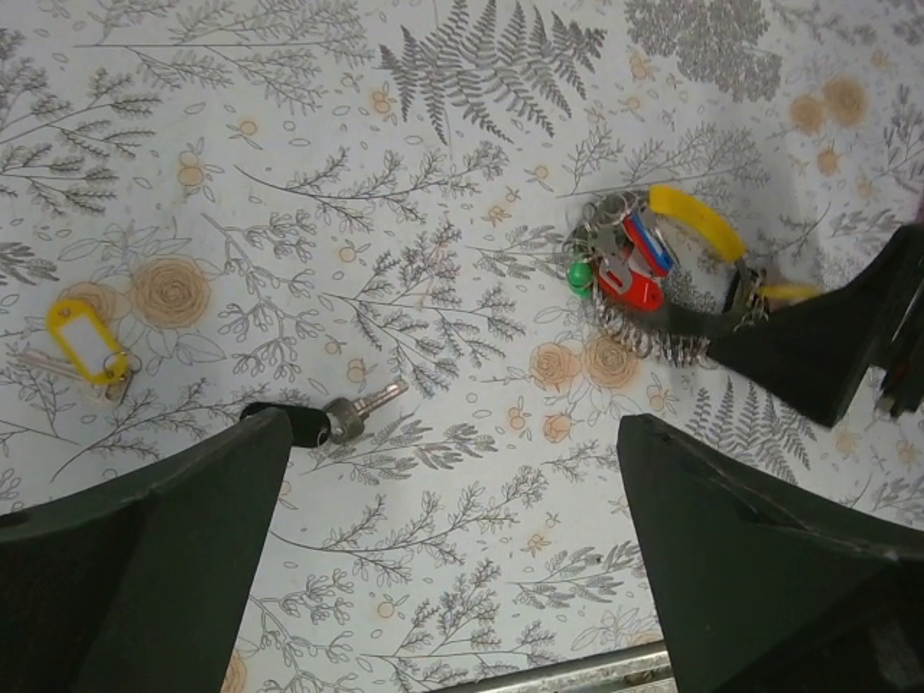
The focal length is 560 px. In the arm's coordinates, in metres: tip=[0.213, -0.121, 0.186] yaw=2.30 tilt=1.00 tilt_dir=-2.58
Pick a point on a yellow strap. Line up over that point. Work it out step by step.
Yellow strap: pixel (672, 202)
Spot straight below the gripper: (376, 417)
Gap right in the picture ~ 0.183 m
Gap up in the picture ~ 0.137 m
Picture right, in the arm's axes = (cos(yaw), sin(yaw)) = (cos(2.30), sin(2.30)) = (-0.666, 0.746)
Picture up, in the arm's axes = (-sin(yaw), cos(yaw)) = (-0.746, -0.666)
Move = gap right * picture right + gap up * picture up = 0.183 * (-0.666, 0.746) + 0.137 * (-0.746, -0.666) = (-0.224, 0.045) m
Goal = tip + move = (0.213, -0.121) + (-0.224, 0.045) = (-0.011, -0.076) m
Distance to move = sqrt((-0.224)**2 + 0.045**2) = 0.228 m
Lined up already (within 0.02 m)? 0.228 >= 0.02, so no
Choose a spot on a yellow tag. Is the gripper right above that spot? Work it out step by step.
Yellow tag: pixel (91, 347)
Spot straight below the gripper: (376, 417)
Gap right in the picture ~ -0.146 m
Gap up in the picture ~ 0.036 m
Picture right, in the arm's axes = (cos(yaw), sin(yaw)) = (cos(2.30), sin(2.30)) = (-0.666, 0.746)
Picture up, in the arm's axes = (-sin(yaw), cos(yaw)) = (-0.746, -0.666)
Move = gap right * picture right + gap up * picture up = -0.146 * (-0.666, 0.746) + 0.036 * (-0.746, -0.666) = (0.070, -0.133) m
Goal = tip + move = (0.213, -0.121) + (0.070, -0.133) = (0.283, -0.254) m
Distance to move = sqrt(0.070**2 + (-0.133)**2) = 0.150 m
Lined up (within 0.02 m)? 0.150 >= 0.02, so no
